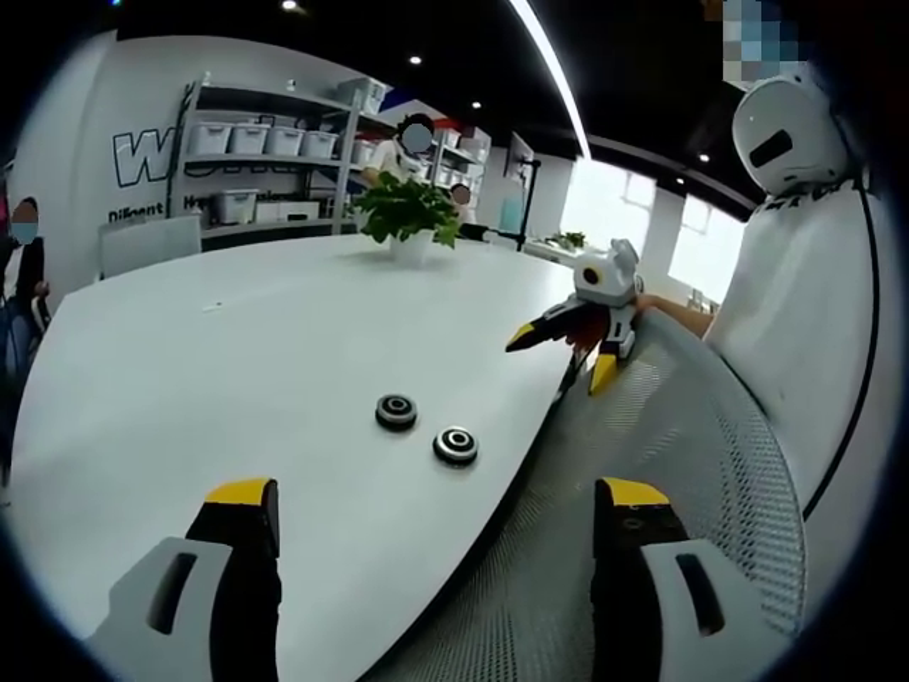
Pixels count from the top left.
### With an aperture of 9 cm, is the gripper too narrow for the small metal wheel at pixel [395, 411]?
no

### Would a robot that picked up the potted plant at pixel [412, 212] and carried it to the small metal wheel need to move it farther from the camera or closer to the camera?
closer

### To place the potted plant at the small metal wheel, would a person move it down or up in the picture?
down

